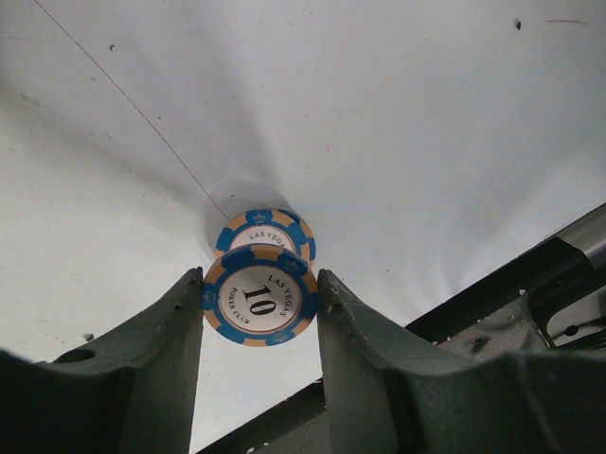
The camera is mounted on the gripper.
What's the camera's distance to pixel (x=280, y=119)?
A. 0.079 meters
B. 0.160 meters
B

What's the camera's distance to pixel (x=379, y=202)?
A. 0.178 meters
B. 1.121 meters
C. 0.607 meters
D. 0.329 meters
A

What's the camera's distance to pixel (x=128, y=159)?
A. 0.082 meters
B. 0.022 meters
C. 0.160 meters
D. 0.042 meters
C

